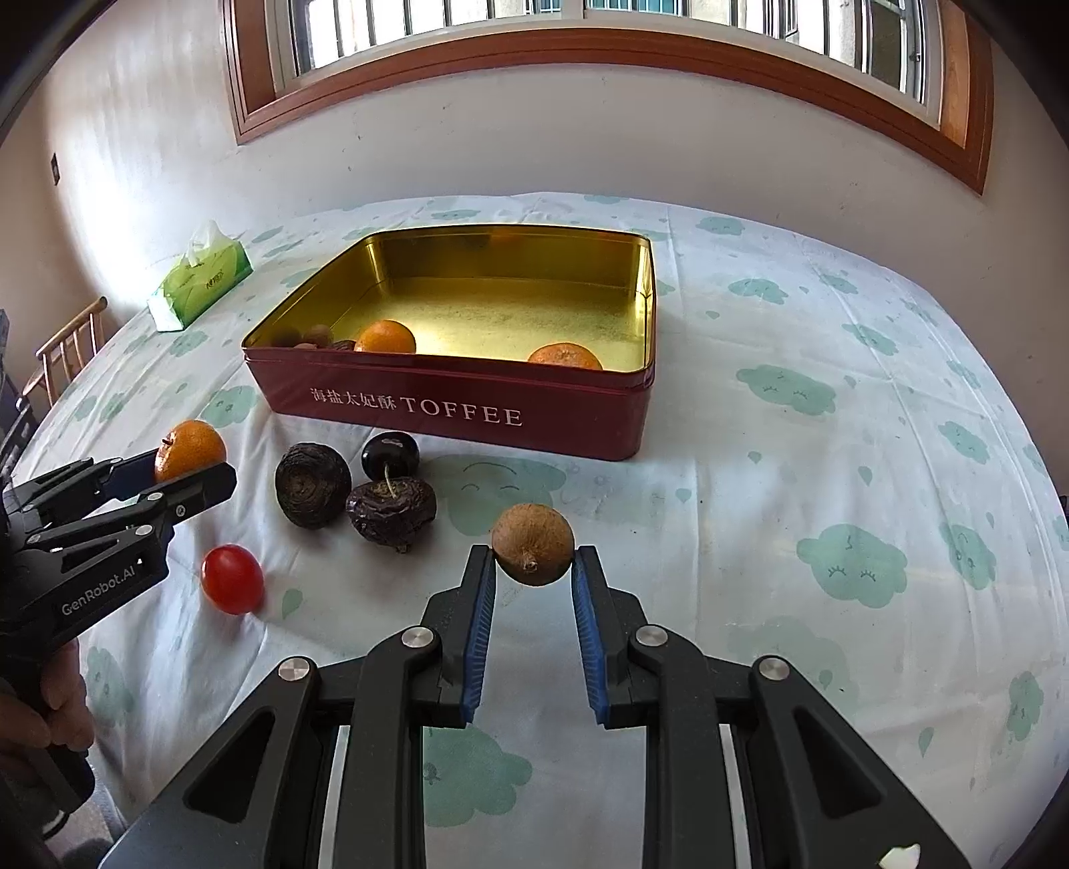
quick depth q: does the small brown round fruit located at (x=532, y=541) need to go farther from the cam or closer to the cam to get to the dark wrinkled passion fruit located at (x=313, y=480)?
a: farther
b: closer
a: farther
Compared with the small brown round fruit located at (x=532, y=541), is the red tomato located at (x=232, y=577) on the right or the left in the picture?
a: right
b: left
b: left
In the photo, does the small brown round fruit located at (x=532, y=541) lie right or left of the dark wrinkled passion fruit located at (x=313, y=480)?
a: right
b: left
a: right
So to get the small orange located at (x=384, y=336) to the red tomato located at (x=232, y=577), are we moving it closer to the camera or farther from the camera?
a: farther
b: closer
b: closer
